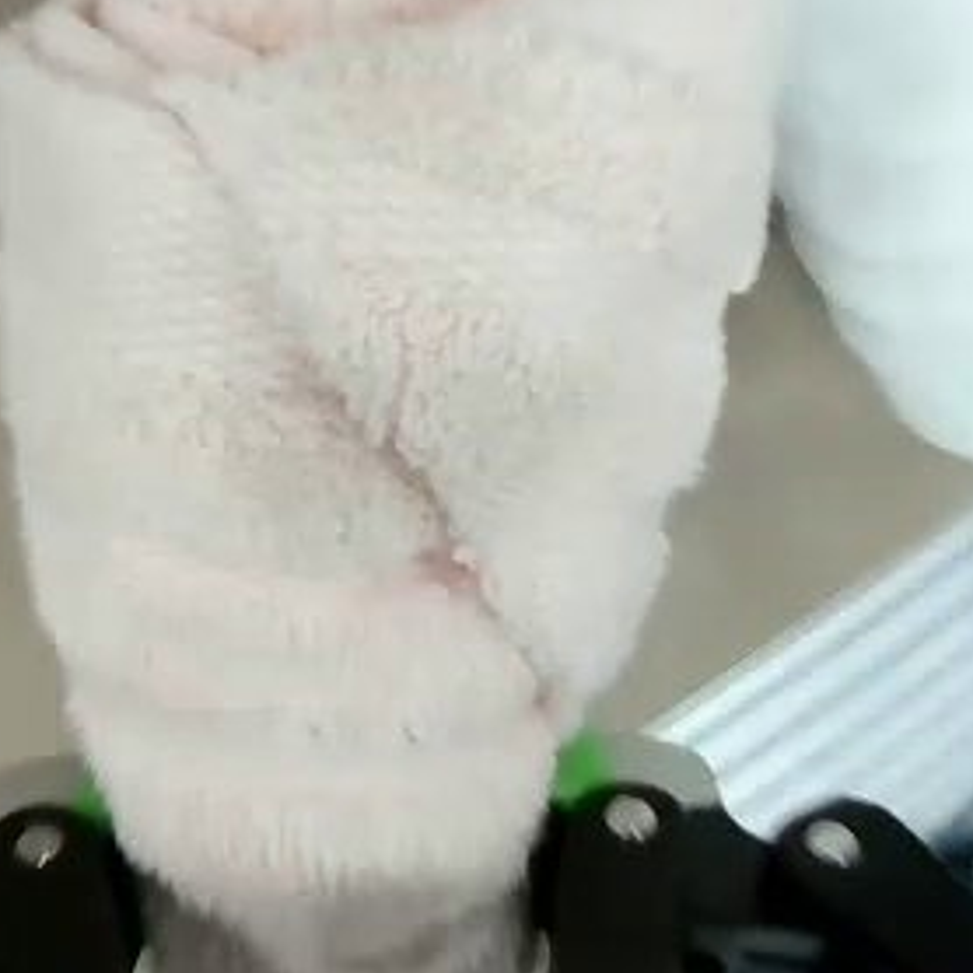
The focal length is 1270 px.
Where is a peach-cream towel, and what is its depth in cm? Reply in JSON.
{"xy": [386, 159], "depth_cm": 9.0}
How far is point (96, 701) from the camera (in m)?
0.107
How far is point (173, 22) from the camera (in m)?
0.095
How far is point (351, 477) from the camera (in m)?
0.096
